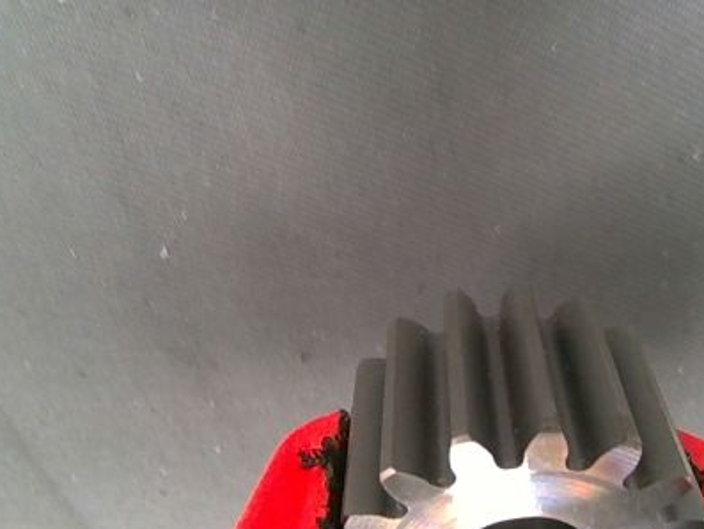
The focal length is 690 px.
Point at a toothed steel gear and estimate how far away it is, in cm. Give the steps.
Pixel: (522, 499)
Endpoints: (348, 468), (692, 475)
Size in pixels = √((692 − 348)² + (475 − 468)²) = 344 px
Physical size ≈ 3.8 cm
Distance from the camera = focal length × physical size / size in pixels = 690 × 3.8 / 344 = 7.6 cm
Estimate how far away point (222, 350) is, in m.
0.127
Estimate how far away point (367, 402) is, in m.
0.087
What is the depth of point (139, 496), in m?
0.146
